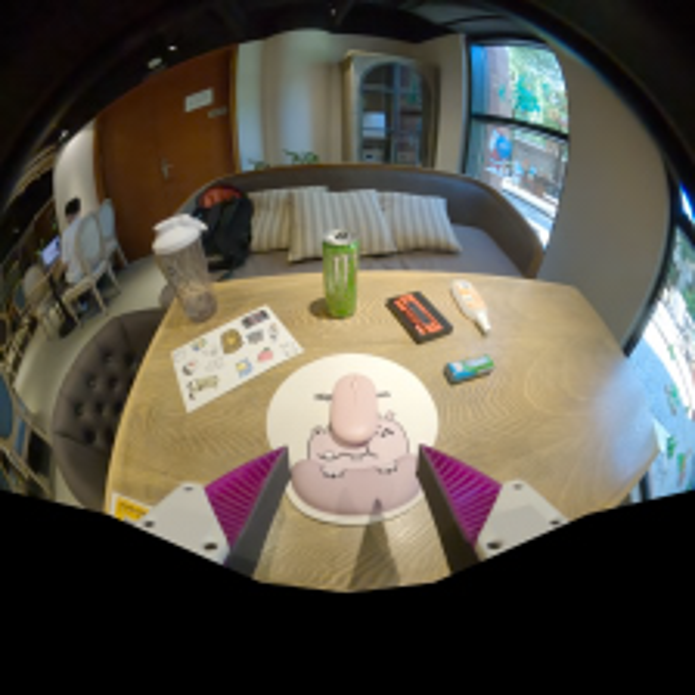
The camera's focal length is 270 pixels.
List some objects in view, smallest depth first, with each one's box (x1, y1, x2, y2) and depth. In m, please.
round mouse pad: [267, 354, 437, 524], 0.275 m
pink computer mouse: [329, 372, 379, 447], 0.365 m
clear plastic shaker bottle: [152, 214, 217, 323], 0.371 m
small blue green battery: [444, 354, 493, 385], 0.384 m
green drink can: [323, 230, 360, 320], 0.395 m
white sticker sheet: [171, 307, 304, 413], 0.428 m
white glue bottle: [450, 279, 490, 335], 0.505 m
striped pillow: [379, 192, 462, 254], 1.123 m
striped pillow: [289, 189, 397, 261], 1.133 m
black backpack: [192, 186, 254, 270], 1.146 m
striped pillow: [248, 189, 292, 251], 1.172 m

